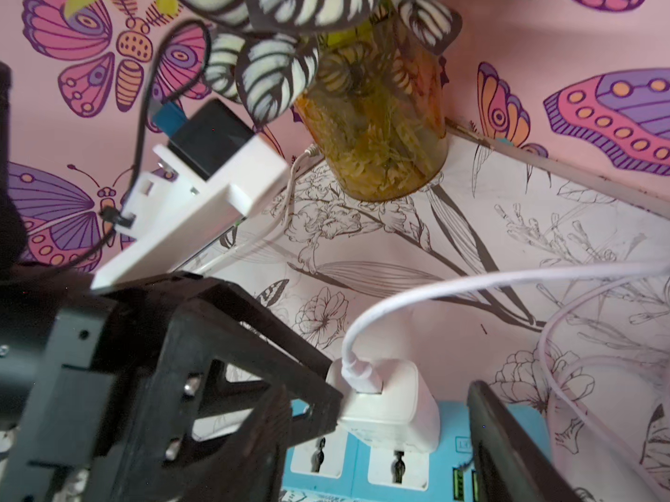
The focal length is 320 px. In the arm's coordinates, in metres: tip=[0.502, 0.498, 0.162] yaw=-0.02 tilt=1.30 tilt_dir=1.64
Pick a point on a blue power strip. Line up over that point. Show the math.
Blue power strip: at (455, 423)
Where the gripper would land: (437, 480)
Gap right in the image ~ 0.014 m
Gap up in the image ~ 0.023 m
Image right, in the arm's axes = (cos(yaw), sin(yaw)) = (cos(-0.02), sin(-0.02)) = (1.000, -0.020)
Image up, in the arm's axes = (-sin(yaw), cos(yaw)) = (0.020, 1.000)
Move = gap right * image right + gap up * image up = 0.014 * (1.000, -0.020) + 0.023 * (0.020, 1.000) = (0.014, 0.023) m
New position = tip + move = (0.502, 0.498) + (0.014, 0.023) = (0.516, 0.521) m
Distance to move = sqrt(0.014**2 + 0.023**2) = 0.027 m
Lined up before moving (within 0.02 m)? 0.027 >= 0.02, so no
